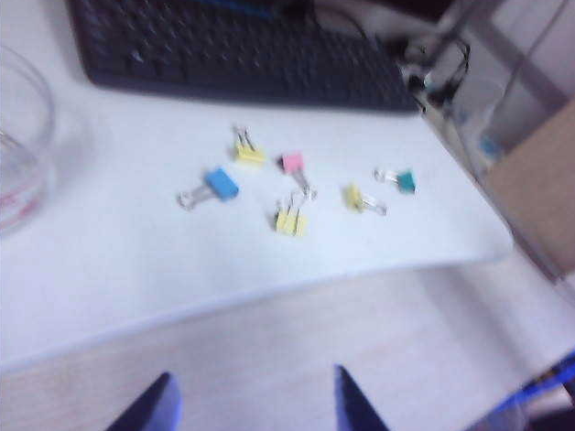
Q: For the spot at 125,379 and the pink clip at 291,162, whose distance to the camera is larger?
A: The pink clip at 291,162.
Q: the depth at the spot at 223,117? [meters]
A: 0.387 meters.
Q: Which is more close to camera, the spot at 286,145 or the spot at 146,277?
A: The spot at 146,277.
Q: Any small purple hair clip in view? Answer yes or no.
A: No.
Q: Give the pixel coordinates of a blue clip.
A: 221,184
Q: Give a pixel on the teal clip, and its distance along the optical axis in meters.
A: 404,180, 0.462 meters
